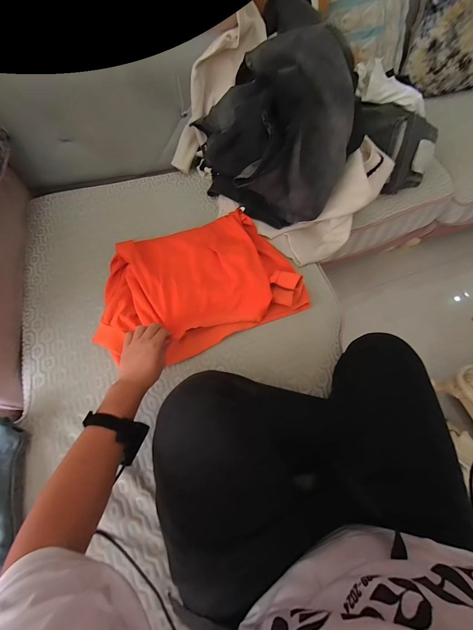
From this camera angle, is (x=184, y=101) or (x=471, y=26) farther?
(x=471, y=26)

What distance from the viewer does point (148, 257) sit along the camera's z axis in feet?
1.995

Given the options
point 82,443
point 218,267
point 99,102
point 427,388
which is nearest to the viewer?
point 82,443

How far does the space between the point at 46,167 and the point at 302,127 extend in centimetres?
76.7

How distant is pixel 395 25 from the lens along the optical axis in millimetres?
825

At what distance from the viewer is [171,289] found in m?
0.586

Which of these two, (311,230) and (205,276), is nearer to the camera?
(205,276)

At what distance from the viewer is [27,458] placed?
45.5cm

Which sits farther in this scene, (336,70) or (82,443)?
(336,70)

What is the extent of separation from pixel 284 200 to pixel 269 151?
135 millimetres

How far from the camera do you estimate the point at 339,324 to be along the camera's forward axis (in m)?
0.637

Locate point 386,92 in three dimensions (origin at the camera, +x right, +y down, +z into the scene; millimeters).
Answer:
(393, -583, 662)

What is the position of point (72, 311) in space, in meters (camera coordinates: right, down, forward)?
(-0.385, -0.008, 0.590)

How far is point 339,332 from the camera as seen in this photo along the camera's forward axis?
0.635 m

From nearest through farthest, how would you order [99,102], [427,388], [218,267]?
[427,388], [218,267], [99,102]

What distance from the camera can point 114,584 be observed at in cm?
26.5

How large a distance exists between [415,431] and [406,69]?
1.294 meters

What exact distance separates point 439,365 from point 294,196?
3.644ft

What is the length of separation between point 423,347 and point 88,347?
1.396 meters

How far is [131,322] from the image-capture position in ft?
1.831

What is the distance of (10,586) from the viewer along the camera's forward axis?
0.236 m

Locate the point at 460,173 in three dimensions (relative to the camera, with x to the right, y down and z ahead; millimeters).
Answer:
(1160, -732, 1303)

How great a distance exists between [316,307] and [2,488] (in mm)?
671
